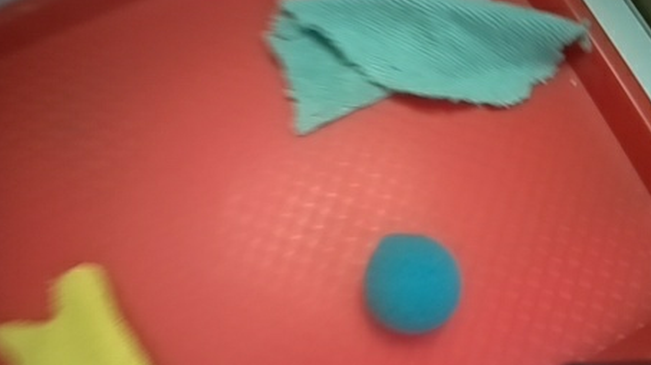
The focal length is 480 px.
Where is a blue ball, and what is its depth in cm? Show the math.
Position in the image: (413, 285)
Endpoints: (412, 234), (412, 334)
Span in pixels = 334 - 234 = 100 px
True span ≈ 4.0 cm
Depth = focal length × true span / span in pixels = 480 × 4.0 / 100 = 19.2 cm
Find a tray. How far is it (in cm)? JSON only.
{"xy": [186, 167], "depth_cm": 22.3}
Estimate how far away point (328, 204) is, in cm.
22.3
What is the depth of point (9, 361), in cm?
20.0
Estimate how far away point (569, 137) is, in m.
0.239
